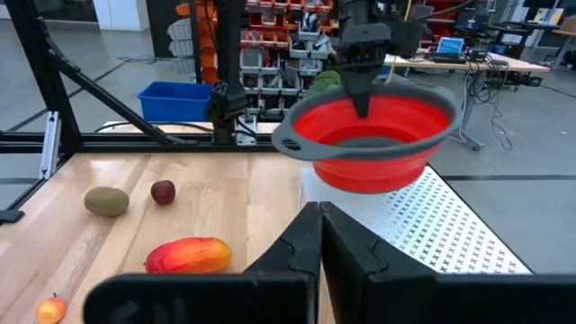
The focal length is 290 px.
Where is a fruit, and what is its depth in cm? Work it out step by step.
Pixel: (193, 255)
Opposite edges: (148, 255), (230, 255)
Size in pixels = 230 − 148 = 82 px
True size ≈ 11.6 cm
Depth = focal length × true size / size in pixels = 290 × 11.6 / 82 = 41.0 cm
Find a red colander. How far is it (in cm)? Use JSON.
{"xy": [369, 152], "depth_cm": 27.3}
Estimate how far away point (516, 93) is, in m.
4.61
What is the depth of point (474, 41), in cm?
278.5
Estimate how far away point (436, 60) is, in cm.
237.0
